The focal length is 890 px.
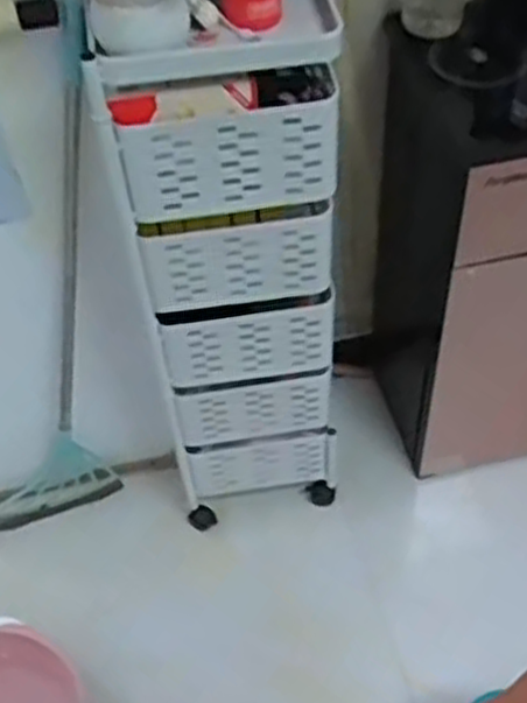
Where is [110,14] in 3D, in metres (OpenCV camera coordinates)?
(-0.157, -0.342, 1.018)

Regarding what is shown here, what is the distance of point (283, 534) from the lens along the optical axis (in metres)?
1.710

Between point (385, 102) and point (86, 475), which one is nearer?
point (385, 102)

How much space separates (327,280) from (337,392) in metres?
0.571

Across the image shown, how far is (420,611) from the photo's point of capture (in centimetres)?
157.5

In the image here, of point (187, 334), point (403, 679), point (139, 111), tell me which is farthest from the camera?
point (403, 679)

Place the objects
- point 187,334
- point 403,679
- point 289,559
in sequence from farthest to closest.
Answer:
point 289,559, point 403,679, point 187,334

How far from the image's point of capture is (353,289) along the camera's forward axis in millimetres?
1824

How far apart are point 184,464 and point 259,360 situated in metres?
0.327

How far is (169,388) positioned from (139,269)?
25.1 cm

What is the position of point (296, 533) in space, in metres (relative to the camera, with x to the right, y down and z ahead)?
(0.065, 0.356, 1.711)

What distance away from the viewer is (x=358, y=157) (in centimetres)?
161.5

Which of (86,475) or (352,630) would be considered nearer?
(352,630)

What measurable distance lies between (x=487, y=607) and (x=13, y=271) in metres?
0.985

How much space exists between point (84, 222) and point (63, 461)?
534mm

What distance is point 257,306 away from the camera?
1329 mm

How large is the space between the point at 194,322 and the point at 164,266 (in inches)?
4.37

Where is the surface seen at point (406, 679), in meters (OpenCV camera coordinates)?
(0.251, 0.576, 1.491)

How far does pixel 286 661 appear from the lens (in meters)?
1.539

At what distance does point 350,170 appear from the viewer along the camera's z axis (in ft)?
5.347

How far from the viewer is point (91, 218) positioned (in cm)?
136.0

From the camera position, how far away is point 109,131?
1.095 m

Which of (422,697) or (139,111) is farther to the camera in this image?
(422,697)
